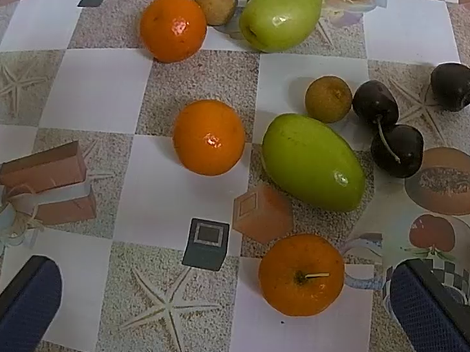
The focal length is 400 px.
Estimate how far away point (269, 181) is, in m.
0.204
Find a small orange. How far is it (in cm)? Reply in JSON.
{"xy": [303, 269], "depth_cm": 15.6}
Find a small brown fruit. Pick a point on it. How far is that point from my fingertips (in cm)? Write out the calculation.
Where the fingertips would meet: pixel (221, 246), depth ≈ 13.1 cm
Small brown fruit: pixel (328, 97), depth ≈ 19.8 cm
Forward = object depth - fingertip depth = 19.8 - 13.1 = 6.7 cm
Right of the fingertips ≈ 5.5 cm
Down from the fingertips ≈ -5.8 cm
Straight-line distance = sqrt(forward^2 + right^2 + down^2) = sqrt(6.7^2 + 5.5^2 + (-5.8)^2) = 10.4 cm
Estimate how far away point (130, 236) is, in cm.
19.8
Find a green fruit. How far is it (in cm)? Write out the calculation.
Location: (306, 158)
Edge pixels: (264, 136), (364, 189)
Span in pixels = sqrt((364 - 264)^2 + (189 - 136)^2) = 113 px
Actual span ≈ 5.3 cm
Distance from the camera = focal length * actual span / span in pixels = 400 * 5.3 / 113 = 18.8 cm
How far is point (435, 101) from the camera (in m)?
0.214
